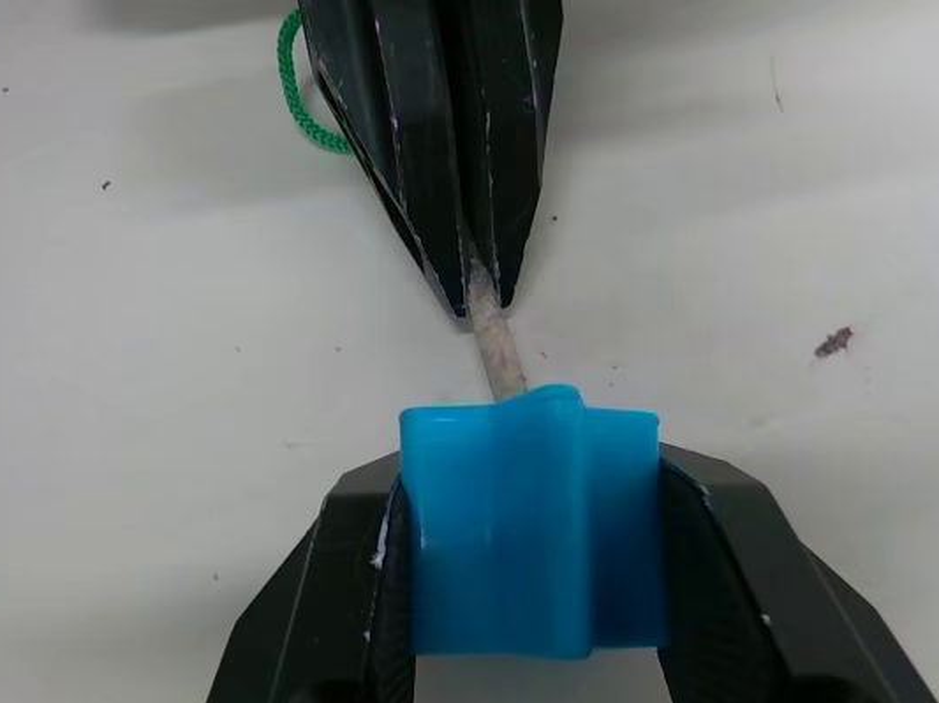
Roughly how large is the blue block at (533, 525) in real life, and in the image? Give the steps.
Real span ≈ 2.9 cm
Endpoints: (527, 392), (539, 655)
Span in the image = √((539 − 527)² + (655 − 392)²) = 263 px
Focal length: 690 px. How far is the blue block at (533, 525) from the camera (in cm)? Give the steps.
Distance = focal length × real span / span in the image = 690 × 2.9 / 263 = 7.6 cm
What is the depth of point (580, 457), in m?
0.07
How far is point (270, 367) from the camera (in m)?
0.11
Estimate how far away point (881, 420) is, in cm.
10.4
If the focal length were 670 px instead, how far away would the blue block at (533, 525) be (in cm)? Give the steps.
Distance = focal length × real span / span in the image = 670 × 2.9 / 263 = 7.4 cm
